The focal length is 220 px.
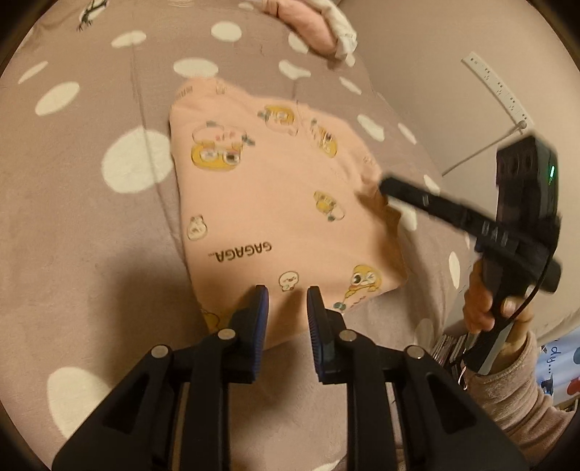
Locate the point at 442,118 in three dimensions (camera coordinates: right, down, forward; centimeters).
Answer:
(65.4, -51.2, 69.4)

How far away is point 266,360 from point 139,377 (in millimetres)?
81

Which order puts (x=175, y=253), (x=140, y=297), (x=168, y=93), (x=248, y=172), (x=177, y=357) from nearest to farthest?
(x=177, y=357)
(x=140, y=297)
(x=175, y=253)
(x=248, y=172)
(x=168, y=93)

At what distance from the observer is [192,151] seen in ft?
0.434

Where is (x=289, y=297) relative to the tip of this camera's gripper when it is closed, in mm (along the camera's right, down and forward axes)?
(-1, 1, -4)

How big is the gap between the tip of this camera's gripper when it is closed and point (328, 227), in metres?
0.057

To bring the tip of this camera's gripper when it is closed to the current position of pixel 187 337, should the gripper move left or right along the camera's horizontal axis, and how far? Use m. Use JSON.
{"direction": "left", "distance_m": 0.056}

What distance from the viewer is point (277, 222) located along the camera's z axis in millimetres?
139

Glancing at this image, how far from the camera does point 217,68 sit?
9.05 inches

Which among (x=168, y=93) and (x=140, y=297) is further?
(x=168, y=93)

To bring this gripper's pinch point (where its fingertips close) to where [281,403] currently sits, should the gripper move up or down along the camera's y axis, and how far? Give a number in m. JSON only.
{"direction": "down", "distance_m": 0.066}

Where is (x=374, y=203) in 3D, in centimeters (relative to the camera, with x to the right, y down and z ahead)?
(7.8, -3.1, 19.6)

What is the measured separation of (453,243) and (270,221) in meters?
0.393

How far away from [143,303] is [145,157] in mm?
105

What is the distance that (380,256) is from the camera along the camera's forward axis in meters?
0.171

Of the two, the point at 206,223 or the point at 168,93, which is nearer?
the point at 206,223

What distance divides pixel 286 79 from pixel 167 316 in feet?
1.177

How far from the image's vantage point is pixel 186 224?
0.399 feet

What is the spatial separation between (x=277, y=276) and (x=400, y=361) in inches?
3.18

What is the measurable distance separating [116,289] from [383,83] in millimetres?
1211

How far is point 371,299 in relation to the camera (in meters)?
0.176

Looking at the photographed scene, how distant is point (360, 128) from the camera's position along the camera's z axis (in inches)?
13.16

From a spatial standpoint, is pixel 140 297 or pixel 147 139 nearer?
pixel 140 297

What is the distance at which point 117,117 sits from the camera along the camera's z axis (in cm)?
13.1

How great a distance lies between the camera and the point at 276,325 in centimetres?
12.0

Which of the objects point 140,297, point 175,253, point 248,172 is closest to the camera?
point 140,297

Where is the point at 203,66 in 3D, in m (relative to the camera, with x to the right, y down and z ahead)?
(-0.118, -0.231, 0.220)
